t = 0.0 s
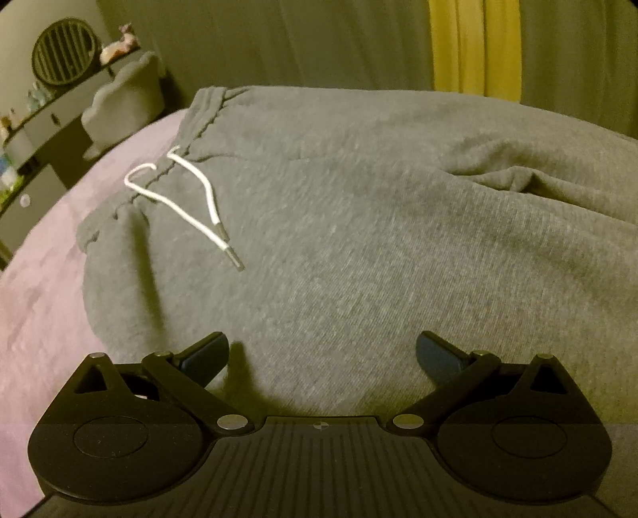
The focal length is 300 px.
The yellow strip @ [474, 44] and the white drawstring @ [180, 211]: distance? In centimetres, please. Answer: 99.6
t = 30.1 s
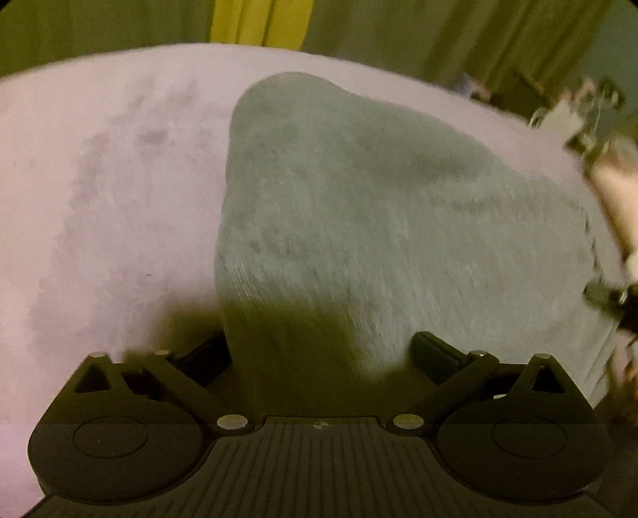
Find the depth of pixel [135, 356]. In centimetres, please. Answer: 12.5
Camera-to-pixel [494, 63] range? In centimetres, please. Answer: 103.6
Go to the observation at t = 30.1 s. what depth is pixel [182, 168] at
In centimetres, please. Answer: 18.5
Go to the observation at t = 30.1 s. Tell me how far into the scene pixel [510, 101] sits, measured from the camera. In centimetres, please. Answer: 119.0
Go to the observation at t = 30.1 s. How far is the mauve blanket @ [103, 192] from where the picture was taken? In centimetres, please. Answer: 15.8
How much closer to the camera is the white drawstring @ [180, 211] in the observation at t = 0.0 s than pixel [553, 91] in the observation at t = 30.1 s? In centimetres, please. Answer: 83.1
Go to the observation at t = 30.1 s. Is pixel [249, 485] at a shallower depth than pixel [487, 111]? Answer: yep
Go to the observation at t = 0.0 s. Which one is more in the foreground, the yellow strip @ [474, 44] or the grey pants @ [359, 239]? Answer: grey pants
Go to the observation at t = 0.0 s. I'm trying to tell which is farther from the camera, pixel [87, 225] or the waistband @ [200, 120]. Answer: waistband @ [200, 120]
